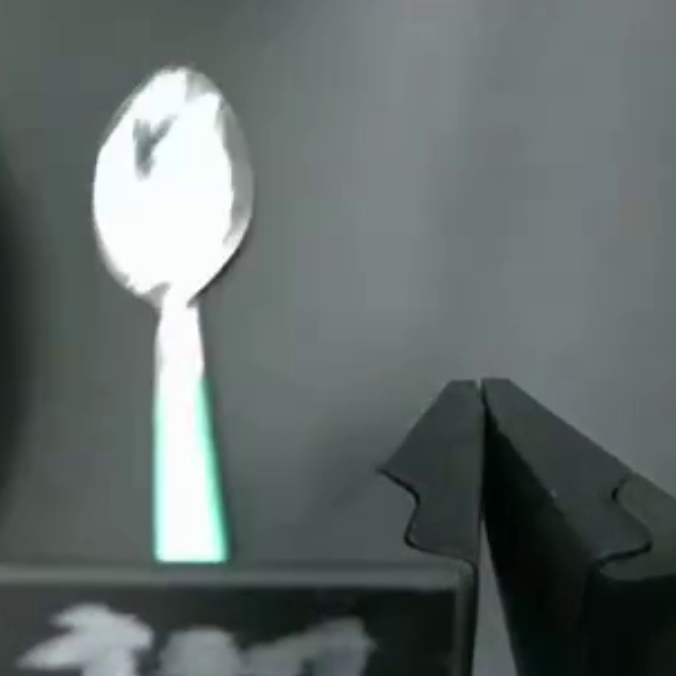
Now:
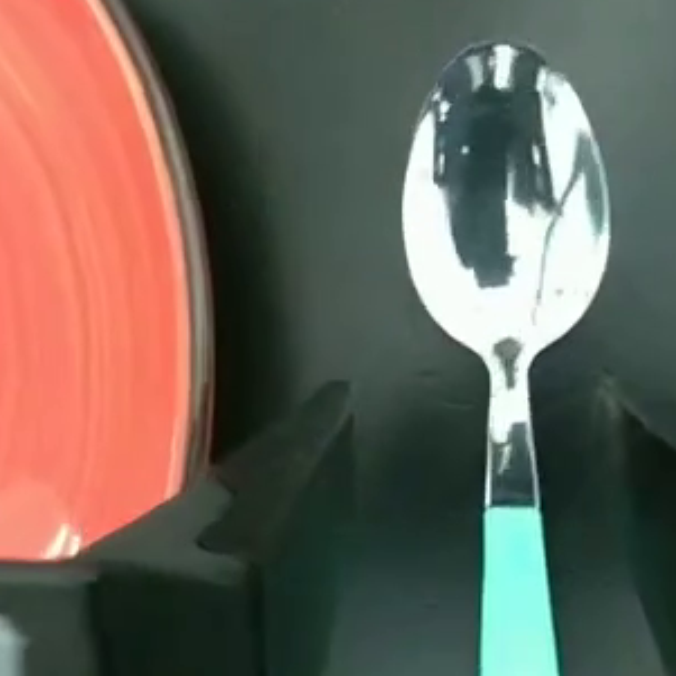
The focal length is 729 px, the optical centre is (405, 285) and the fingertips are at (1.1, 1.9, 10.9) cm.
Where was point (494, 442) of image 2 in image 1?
[160, 358]
